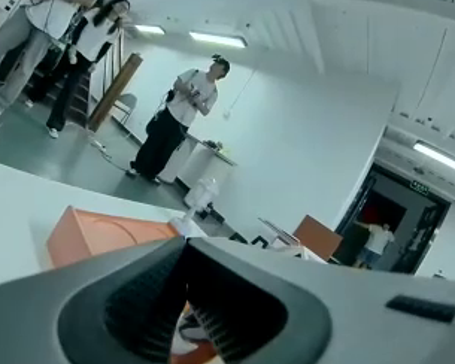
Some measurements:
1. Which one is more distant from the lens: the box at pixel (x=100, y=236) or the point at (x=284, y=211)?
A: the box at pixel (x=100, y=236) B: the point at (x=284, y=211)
B
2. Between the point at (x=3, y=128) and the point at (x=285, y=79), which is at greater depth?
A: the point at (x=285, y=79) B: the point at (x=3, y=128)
A
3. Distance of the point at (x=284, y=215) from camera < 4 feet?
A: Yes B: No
B
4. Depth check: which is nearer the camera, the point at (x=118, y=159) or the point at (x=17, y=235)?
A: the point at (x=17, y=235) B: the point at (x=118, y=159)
A
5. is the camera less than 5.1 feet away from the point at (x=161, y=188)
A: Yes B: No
B
